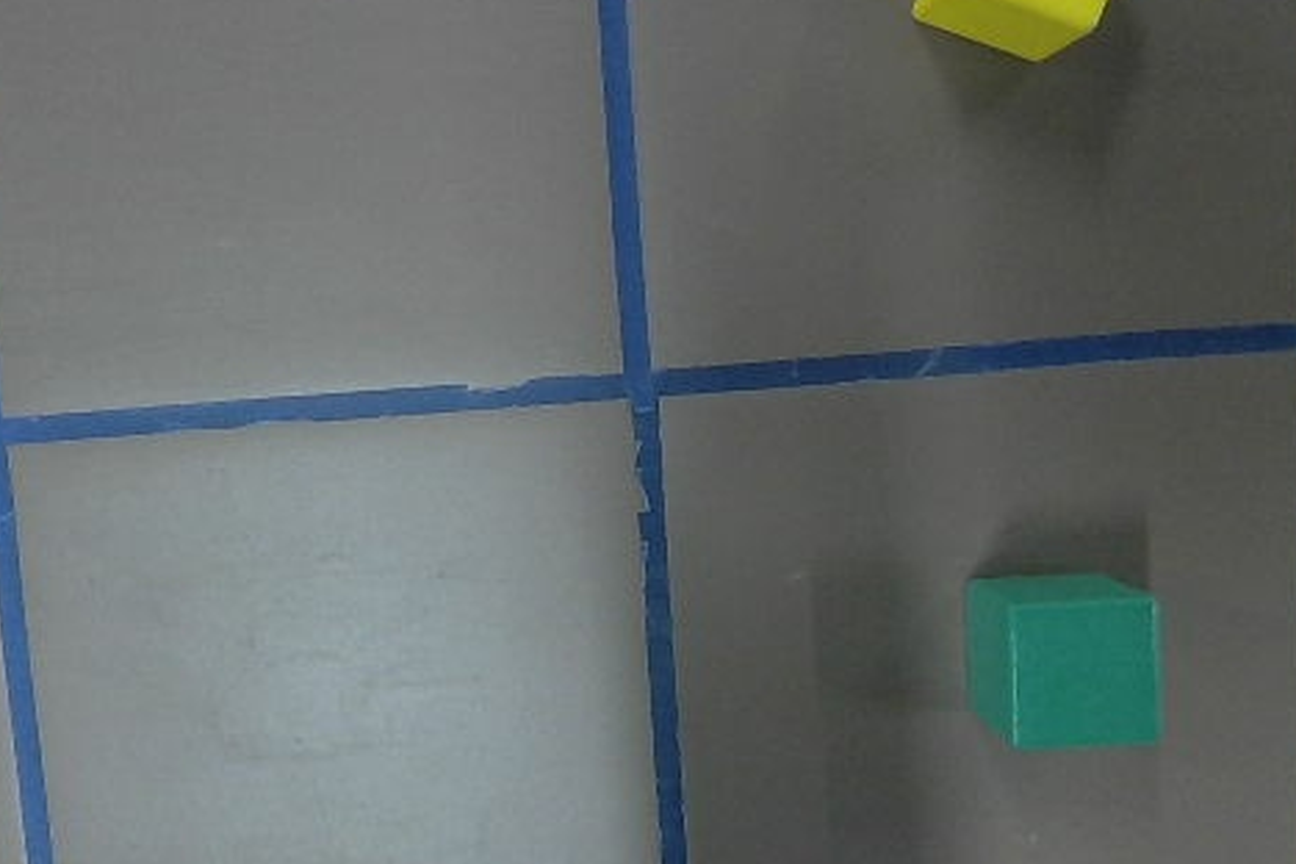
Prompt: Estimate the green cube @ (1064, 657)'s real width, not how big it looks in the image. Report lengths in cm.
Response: I'd estimate 6.7 centimeters.

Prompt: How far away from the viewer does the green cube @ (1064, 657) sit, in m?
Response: It's roughly 0.423 meters from the lens.

